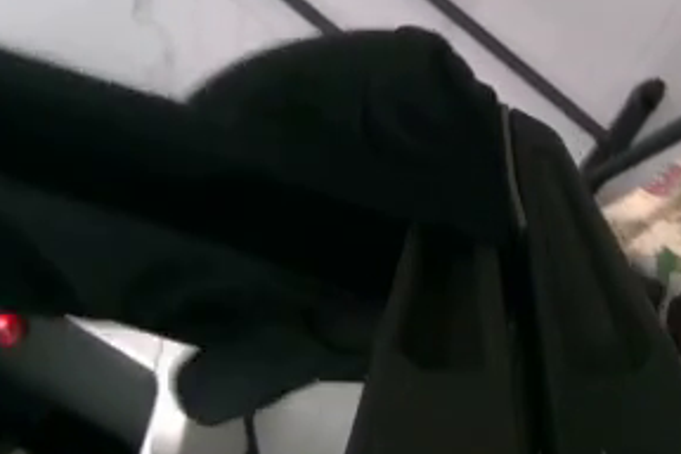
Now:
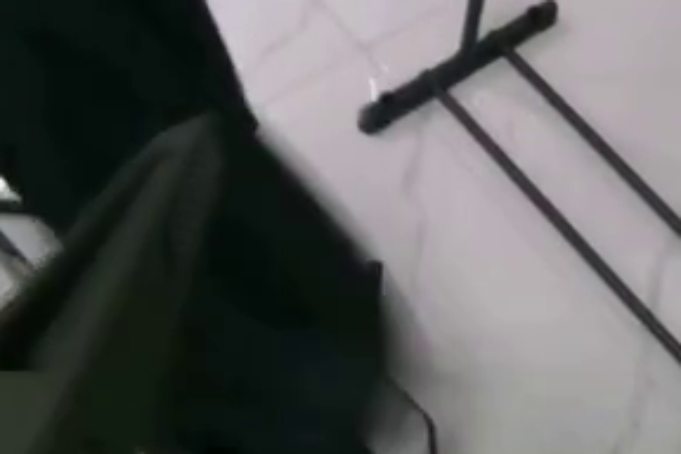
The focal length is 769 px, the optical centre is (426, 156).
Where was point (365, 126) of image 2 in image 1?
out of view
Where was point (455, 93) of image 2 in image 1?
out of view
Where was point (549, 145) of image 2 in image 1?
out of view
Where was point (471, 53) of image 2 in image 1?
out of view
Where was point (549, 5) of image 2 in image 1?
out of view
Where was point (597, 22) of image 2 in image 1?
out of view
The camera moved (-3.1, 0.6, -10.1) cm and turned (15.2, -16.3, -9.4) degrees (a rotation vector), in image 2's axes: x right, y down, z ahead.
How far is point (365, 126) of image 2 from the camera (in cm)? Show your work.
Same point in image 1: out of view, so can't triangulate
Estimated depth ~ 119.2 cm
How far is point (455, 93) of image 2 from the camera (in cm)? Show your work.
Same point in image 1: out of view, so can't triangulate
Estimated depth ~ 124.4 cm
